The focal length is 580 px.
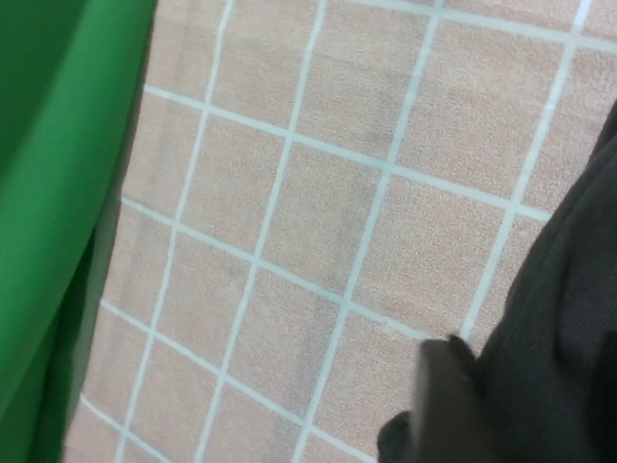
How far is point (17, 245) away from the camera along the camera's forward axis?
192 mm

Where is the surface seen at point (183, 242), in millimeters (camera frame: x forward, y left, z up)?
(219, 47, -4)

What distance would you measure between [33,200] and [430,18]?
0.453 feet

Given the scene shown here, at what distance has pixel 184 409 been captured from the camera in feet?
0.732

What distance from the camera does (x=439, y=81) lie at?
0.168 meters

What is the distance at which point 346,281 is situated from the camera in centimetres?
18.7

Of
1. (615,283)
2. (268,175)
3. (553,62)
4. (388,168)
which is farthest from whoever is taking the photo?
(268,175)

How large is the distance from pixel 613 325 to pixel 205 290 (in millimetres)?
136

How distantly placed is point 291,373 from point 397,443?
4.3 centimetres

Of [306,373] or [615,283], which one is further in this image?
[306,373]

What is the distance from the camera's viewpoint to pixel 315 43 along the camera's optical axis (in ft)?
0.614

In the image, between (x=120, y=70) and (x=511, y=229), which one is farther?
(x=120, y=70)

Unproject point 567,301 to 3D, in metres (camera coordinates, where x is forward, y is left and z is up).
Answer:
(0.136, -0.061, -0.017)

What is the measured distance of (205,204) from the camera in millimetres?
213

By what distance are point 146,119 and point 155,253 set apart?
52 mm

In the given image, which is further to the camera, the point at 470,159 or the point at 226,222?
the point at 226,222

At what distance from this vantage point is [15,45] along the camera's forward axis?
0.643 feet

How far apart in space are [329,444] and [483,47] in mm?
132

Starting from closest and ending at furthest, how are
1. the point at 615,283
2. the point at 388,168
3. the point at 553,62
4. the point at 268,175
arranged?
the point at 615,283, the point at 553,62, the point at 388,168, the point at 268,175

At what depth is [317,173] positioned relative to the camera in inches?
7.47

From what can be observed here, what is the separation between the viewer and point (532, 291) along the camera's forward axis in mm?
138

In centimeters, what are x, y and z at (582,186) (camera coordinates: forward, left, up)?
(13.6, -6.4, 1.1)
